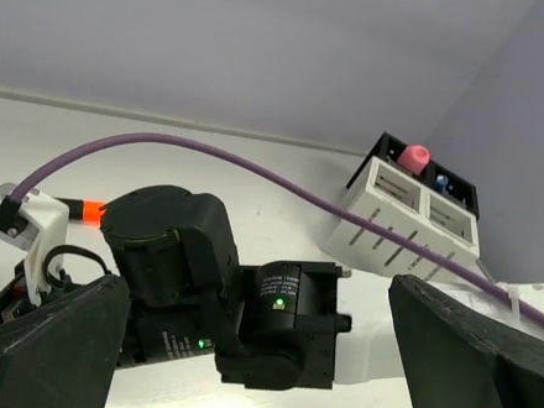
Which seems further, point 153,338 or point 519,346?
point 153,338

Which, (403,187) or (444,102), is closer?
(403,187)

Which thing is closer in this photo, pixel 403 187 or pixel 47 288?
pixel 47 288

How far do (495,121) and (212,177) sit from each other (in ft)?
1.974

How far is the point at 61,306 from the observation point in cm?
11.2

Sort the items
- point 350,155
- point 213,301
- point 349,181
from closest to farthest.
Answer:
point 213,301 → point 349,181 → point 350,155

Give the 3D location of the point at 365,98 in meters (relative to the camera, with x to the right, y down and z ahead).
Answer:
(0.185, -0.208, 0.965)

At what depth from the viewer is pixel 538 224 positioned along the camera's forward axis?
34.70 inches

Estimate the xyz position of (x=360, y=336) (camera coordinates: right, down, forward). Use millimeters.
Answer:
(53, 80, 287)

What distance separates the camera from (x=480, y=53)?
980 millimetres

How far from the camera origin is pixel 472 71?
101.2cm

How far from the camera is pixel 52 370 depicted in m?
0.099

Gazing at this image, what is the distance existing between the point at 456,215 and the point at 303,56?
1.216 feet

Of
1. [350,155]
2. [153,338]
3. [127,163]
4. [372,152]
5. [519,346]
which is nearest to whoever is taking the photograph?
[519,346]

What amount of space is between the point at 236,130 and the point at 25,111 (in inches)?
14.10

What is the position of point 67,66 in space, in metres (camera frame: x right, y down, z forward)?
(-0.297, -0.200, 0.714)

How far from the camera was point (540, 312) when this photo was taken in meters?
0.284

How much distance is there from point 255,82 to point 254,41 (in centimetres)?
7.7

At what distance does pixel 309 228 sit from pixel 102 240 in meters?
0.323

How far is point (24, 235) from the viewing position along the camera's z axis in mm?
305

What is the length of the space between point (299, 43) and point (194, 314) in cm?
63.3

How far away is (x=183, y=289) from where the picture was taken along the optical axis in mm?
271

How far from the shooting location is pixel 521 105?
0.931 metres
